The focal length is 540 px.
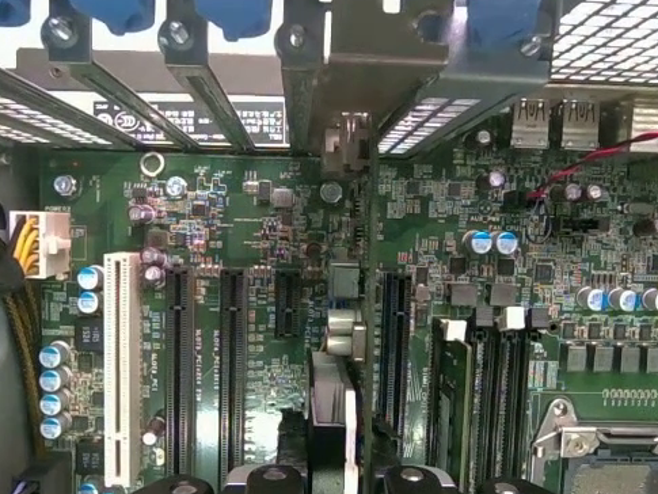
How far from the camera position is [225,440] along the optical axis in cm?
20.3

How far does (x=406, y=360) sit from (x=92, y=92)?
141 millimetres

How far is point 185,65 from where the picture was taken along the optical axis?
0.094 m

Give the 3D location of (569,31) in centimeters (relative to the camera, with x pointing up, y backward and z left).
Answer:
(5.1, -12.9, -5.7)

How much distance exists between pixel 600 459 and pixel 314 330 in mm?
125

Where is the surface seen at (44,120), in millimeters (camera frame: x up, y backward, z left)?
(35, -145, 79)

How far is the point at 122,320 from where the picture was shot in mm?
190

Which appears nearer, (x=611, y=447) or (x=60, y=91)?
(x=60, y=91)

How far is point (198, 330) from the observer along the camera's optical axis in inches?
7.93

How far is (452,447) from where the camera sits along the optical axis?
0.618 ft

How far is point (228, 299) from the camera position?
0.201 m

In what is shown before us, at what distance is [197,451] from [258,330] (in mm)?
53

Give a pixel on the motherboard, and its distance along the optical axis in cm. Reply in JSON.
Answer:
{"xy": [255, 262], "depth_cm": 20.3}

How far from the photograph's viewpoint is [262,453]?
204 millimetres

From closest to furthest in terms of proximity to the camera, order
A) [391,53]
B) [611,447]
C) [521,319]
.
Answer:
[391,53] → [521,319] → [611,447]

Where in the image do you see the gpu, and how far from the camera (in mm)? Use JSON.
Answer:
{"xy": [333, 460], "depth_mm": 114}

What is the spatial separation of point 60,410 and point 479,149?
185 mm

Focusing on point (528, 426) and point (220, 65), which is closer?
point (220, 65)

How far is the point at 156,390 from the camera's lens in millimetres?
201
